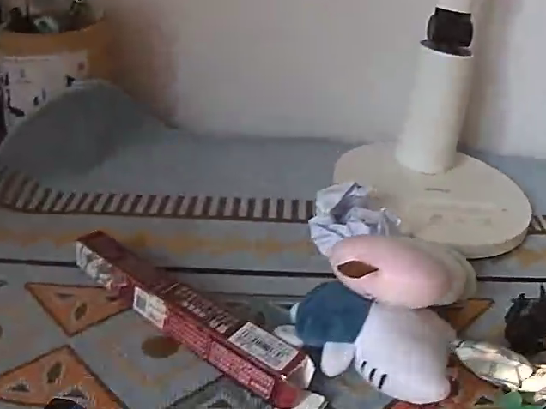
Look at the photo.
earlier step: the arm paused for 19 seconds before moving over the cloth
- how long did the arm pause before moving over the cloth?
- 19 seconds
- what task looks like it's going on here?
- unclear, maybe tidying up scattered items
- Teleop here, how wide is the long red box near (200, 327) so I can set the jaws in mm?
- 27 mm.
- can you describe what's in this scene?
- a patterned cloth covers a surface against a pale wall, with a long red box, a crumpled piece of paper and a soft pink, white and blue plush-looking item on it. a white round base with an upright post stands at the back right, and there's a container in the back left corner. some shiny and dark items are partly visible along the right edge.
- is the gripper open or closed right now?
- can't tell, no gripper clearly in view
